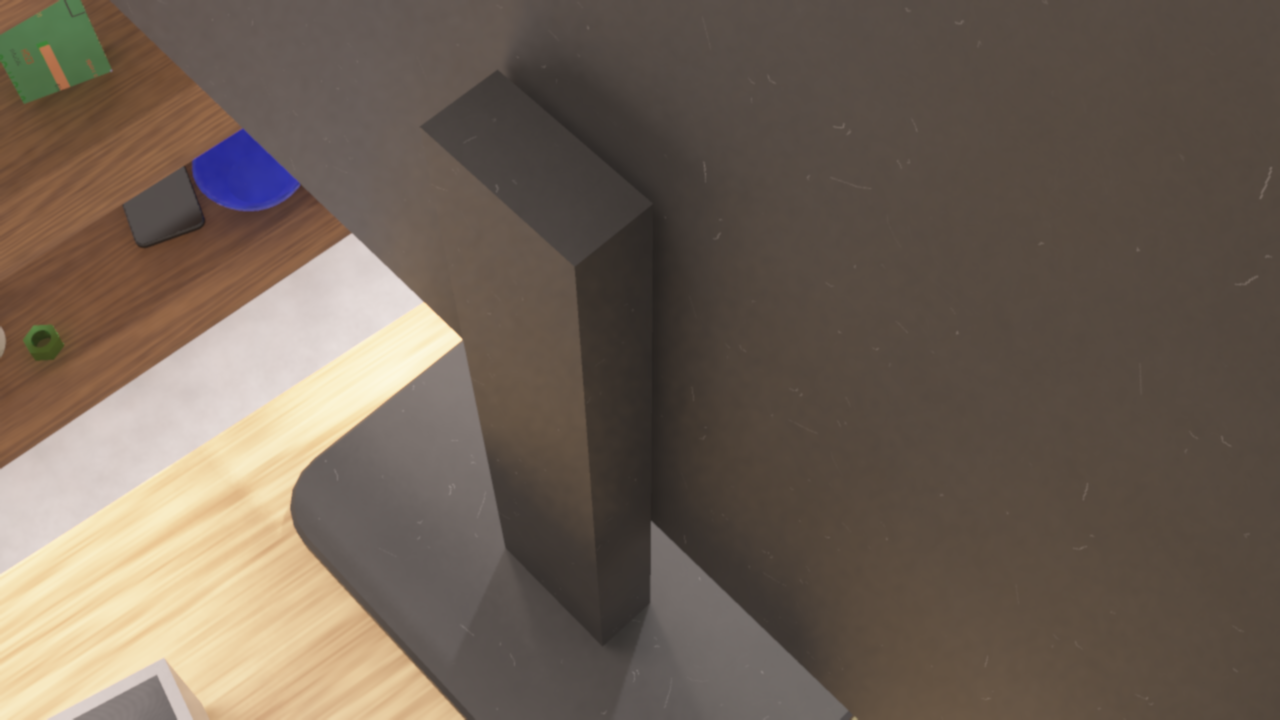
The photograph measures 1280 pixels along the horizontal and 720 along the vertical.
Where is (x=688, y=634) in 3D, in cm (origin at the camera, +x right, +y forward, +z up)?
(1.8, 61.1, -10.3)

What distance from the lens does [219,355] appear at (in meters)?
1.668

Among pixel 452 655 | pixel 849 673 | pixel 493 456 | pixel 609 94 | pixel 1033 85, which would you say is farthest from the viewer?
pixel 452 655

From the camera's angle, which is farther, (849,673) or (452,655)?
(452,655)

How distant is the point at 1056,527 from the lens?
0.335m

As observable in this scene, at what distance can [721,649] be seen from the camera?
1.996 ft

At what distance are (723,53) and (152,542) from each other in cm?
40.9

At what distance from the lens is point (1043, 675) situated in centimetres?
38.7

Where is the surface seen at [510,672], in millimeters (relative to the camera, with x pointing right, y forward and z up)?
(-48, 605, -116)

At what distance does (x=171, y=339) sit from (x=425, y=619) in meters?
1.131

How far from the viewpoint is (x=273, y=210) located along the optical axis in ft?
5.711

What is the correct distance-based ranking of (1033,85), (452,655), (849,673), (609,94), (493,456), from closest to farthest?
(1033,85) → (609,94) → (849,673) → (493,456) → (452,655)

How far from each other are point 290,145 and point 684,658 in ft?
0.785

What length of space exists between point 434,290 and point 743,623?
0.172 m

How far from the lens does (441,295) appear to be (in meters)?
0.571

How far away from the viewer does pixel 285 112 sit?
0.572 metres

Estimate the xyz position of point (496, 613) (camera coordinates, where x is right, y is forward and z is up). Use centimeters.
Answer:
(-5.4, 61.6, -9.6)

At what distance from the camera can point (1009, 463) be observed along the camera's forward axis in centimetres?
33.2

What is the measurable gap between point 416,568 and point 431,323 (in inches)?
4.51

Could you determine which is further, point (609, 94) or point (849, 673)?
point (849, 673)

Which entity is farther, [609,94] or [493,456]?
[493,456]

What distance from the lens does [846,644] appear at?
481mm

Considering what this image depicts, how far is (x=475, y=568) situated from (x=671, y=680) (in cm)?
8.7
